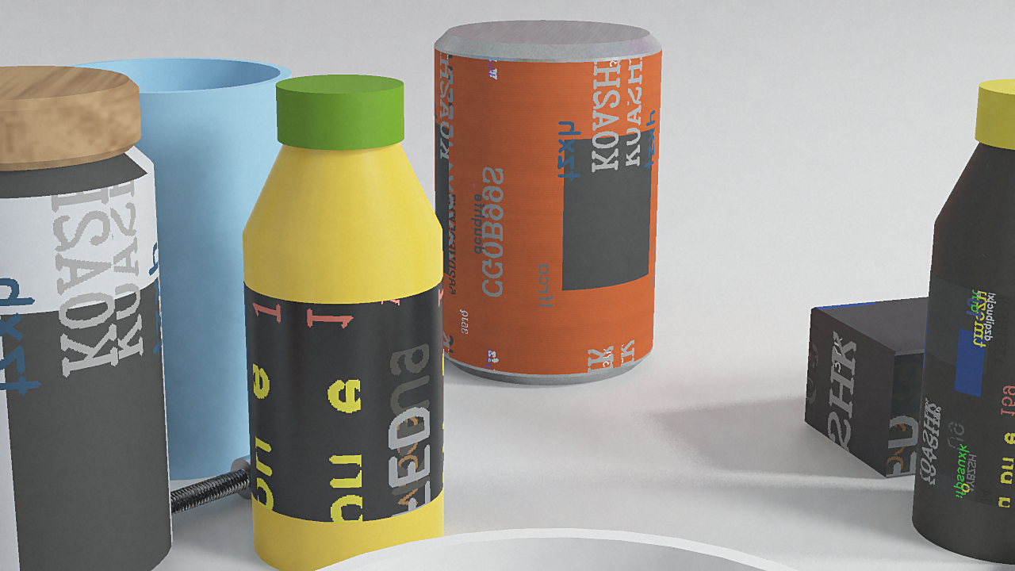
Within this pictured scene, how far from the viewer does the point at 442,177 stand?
1.781ft

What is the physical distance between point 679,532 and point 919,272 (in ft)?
0.95

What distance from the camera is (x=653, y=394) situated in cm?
53.4

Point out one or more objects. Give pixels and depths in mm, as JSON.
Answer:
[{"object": "bottle", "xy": [343, 331], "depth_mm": 385}]

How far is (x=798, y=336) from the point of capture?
596 mm

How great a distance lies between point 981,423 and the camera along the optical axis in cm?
40.7

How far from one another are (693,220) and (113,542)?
0.43 meters

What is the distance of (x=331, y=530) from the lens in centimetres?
39.8

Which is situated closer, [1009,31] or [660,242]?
[660,242]

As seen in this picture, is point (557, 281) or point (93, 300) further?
point (557, 281)

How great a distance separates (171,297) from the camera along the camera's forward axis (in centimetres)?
44.3

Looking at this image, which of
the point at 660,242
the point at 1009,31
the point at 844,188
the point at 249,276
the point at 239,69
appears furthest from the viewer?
the point at 1009,31

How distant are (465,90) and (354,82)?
0.425 ft

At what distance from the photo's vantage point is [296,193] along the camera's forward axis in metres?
0.39

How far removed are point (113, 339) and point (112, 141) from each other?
0.143 feet

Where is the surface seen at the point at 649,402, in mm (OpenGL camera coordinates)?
(45, -37, -527)

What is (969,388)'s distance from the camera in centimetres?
40.7

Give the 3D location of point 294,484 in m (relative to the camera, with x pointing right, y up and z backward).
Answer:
(-0.051, -0.047, -0.398)
